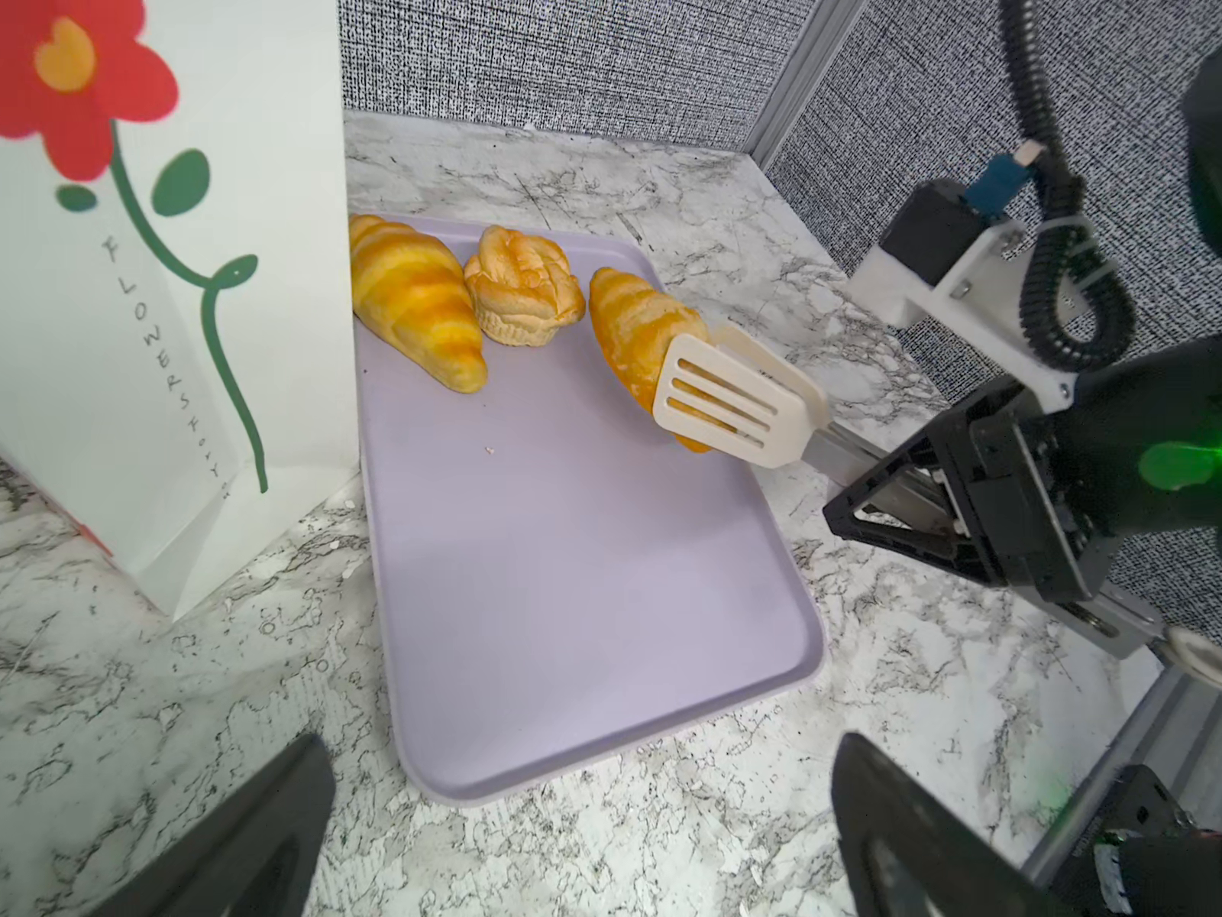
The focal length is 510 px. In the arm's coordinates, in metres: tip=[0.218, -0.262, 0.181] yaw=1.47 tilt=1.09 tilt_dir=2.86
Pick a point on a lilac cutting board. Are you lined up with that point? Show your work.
Lilac cutting board: pixel (598, 606)
Where the gripper would land if lowered vertically: (441, 813)
Gap right in the picture ≈ 0.078 m
Gap up in the picture ≈ 0.098 m
Picture right, in the arm's axes = (cos(yaw), sin(yaw)) = (cos(1.47), sin(1.47)) = (0.101, 0.995)
Picture up, in the arm's axes = (-sin(yaw), cos(yaw)) = (-0.995, 0.101)
Move = gap right * picture right + gap up * picture up = 0.078 * (0.101, 0.995) + 0.098 * (-0.995, 0.101) = (-0.090, 0.088) m
Target = tip + move = (0.218, -0.262) + (-0.090, 0.088) = (0.128, -0.174) m
Length of the move = sqrt((-0.090)^2 + 0.088^2) = 0.126 m
Lined up (within 0.02 m)? 0.126 >= 0.02, so no
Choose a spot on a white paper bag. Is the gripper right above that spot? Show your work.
White paper bag: pixel (84, 183)
Where the gripper would land if lowered vertically: (441, 813)
Gap right in the picture ≈ -0.118 m
Gap up in the picture ≈ 0.103 m
Picture right, in the arm's axes = (cos(yaw), sin(yaw)) = (cos(1.47), sin(1.47)) = (0.101, 0.995)
Picture up, in the arm's axes = (-sin(yaw), cos(yaw)) = (-0.995, 0.101)
Move = gap right * picture right + gap up * picture up = -0.118 * (0.101, 0.995) + 0.103 * (-0.995, 0.101) = (-0.114, -0.107) m
Target = tip + move = (0.218, -0.262) + (-0.114, -0.107) = (0.104, -0.369) m
Length of the move = sqrt((-0.114)^2 + (-0.107)^2) = 0.156 m
Lined up (within 0.02 m)? 0.156 >= 0.02, so no
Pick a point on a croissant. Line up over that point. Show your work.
Croissant: pixel (410, 294)
Where the gripper would land if lowered vertically: (441, 813)
Gap right in the picture ≈ -0.062 m
Gap up in the picture ≈ 0.255 m
Picture right, in the arm's axes = (cos(yaw), sin(yaw)) = (cos(1.47), sin(1.47)) = (0.101, 0.995)
Picture up, in the arm's axes = (-sin(yaw), cos(yaw)) = (-0.995, 0.101)
Move = gap right * picture right + gap up * picture up = -0.062 * (0.101, 0.995) + 0.255 * (-0.995, 0.101) = (-0.260, -0.036) m
Target = tip + move = (0.218, -0.262) + (-0.260, -0.036) = (-0.042, -0.298) m
Length of the move = sqrt((-0.260)^2 + (-0.036)^2) = 0.262 m
Lined up before moving (within 0.02 m)? 0.262 >= 0.02, so no
